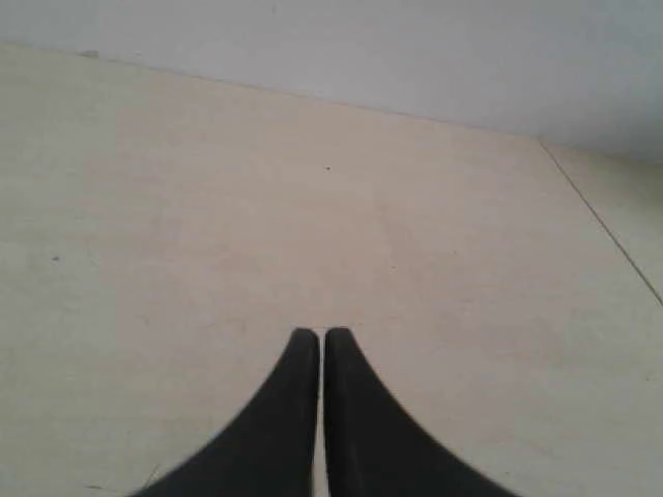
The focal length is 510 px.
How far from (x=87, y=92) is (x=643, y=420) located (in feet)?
1.919

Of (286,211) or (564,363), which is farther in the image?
(286,211)

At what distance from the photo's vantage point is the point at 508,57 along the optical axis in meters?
0.634

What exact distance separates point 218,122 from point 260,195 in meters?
0.140

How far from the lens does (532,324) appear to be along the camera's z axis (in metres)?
0.406

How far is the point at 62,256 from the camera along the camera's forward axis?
35.7 centimetres

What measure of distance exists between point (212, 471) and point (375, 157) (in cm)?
52.6

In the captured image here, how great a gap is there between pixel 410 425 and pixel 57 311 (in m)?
0.303

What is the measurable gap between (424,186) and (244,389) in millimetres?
317

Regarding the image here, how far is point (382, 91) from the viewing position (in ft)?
2.170

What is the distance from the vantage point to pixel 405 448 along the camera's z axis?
0.230 feet

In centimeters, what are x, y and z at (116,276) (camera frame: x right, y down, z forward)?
(-14.6, 3.4, 35.2)

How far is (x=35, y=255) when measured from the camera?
0.352 meters

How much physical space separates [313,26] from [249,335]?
41.1 cm

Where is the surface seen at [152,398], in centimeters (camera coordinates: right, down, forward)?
(-9.9, 9.5, 28.7)

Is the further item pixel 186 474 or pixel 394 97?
pixel 394 97

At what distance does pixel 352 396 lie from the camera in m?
0.085

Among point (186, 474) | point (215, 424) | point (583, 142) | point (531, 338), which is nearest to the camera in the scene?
point (186, 474)

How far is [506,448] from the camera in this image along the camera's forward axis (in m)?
0.311

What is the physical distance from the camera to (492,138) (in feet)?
2.262

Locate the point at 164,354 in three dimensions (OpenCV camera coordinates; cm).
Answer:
(-10.0, 7.7, 31.1)

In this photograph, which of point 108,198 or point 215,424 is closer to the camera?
point 215,424

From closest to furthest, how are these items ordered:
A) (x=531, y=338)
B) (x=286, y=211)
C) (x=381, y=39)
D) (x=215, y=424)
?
(x=215, y=424)
(x=531, y=338)
(x=286, y=211)
(x=381, y=39)
